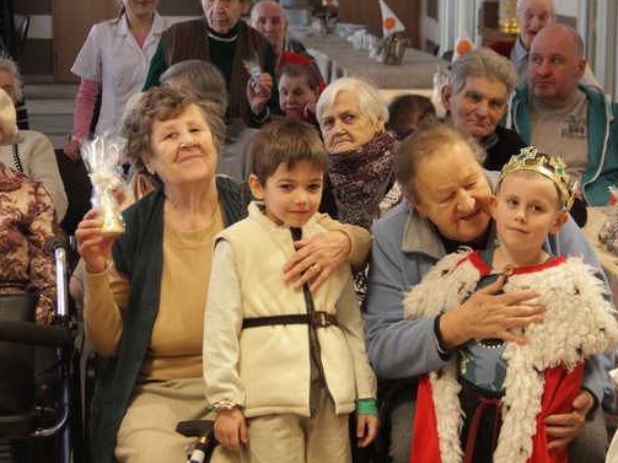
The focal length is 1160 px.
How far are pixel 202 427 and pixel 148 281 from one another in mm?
422

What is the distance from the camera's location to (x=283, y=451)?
2652 mm

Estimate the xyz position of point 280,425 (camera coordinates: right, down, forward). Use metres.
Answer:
(-0.07, 0.45, 2.67)

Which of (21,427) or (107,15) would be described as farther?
(107,15)

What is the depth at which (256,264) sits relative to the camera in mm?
2734

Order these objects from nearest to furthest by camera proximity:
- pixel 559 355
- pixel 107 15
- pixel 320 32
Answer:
pixel 559 355
pixel 320 32
pixel 107 15

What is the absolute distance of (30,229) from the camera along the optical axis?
10.7 ft

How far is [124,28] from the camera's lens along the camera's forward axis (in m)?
5.37

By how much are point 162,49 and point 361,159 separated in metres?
1.50

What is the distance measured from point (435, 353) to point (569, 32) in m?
2.34

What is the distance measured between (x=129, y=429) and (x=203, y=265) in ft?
1.48

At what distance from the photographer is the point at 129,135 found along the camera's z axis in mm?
3032

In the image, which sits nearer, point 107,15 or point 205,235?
point 205,235

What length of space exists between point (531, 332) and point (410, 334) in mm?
275

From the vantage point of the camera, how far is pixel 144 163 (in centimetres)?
317

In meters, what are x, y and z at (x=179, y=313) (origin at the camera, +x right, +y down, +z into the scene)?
(-0.32, 0.21, 2.91)

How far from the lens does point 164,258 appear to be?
294 cm

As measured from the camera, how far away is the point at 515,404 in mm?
2567

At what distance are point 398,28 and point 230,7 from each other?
362cm

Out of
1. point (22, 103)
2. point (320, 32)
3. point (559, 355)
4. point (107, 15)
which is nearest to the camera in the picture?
point (559, 355)

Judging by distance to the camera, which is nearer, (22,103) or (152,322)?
(152,322)

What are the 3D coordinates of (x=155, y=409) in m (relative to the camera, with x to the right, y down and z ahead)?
(-0.38, 0.44, 2.84)

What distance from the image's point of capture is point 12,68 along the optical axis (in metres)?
4.28
